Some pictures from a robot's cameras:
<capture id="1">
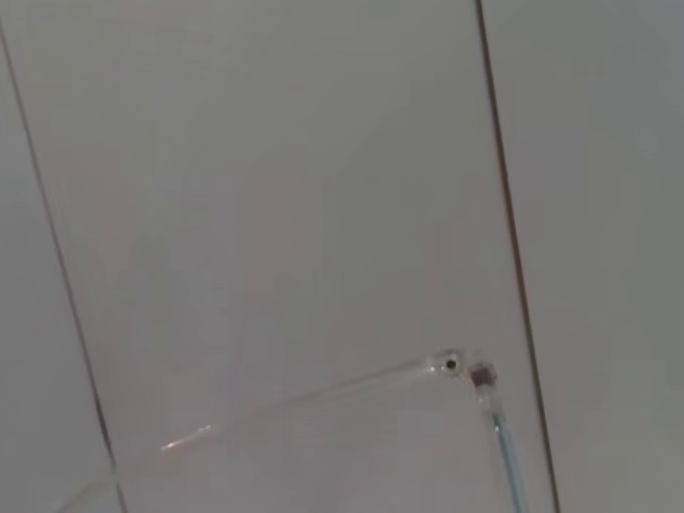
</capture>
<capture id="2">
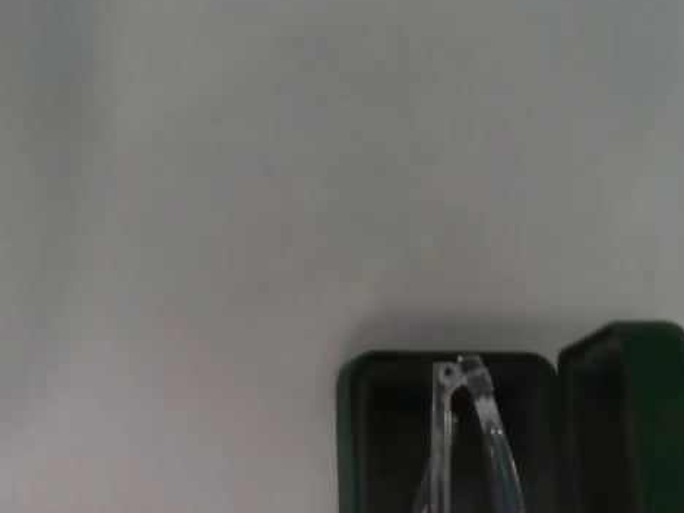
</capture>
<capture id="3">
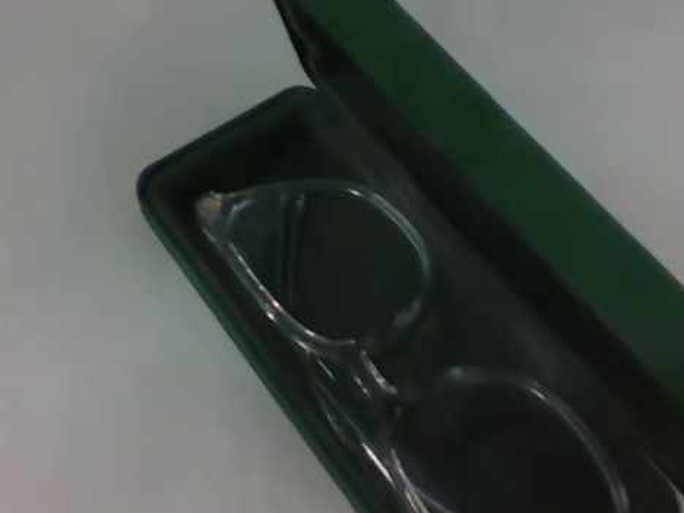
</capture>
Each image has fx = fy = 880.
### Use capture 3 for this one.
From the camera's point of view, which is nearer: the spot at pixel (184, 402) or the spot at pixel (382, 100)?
The spot at pixel (382, 100).

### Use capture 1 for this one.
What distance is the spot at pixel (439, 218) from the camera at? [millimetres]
Roughly 560 mm.

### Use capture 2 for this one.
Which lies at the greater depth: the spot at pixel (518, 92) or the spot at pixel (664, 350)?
The spot at pixel (518, 92).

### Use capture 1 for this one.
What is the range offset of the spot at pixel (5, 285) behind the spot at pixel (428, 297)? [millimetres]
Roughly 192 mm.

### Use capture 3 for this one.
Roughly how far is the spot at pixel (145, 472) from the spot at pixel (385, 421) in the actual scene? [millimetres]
Roughly 64 mm.

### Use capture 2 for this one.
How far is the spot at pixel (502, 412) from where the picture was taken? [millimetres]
Roughly 262 mm.

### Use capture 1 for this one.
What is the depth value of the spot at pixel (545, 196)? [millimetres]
Roughly 523 mm.

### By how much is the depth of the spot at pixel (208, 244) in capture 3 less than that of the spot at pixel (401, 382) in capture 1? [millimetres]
361 mm.

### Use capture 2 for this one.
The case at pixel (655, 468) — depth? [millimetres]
Roughly 197 mm.

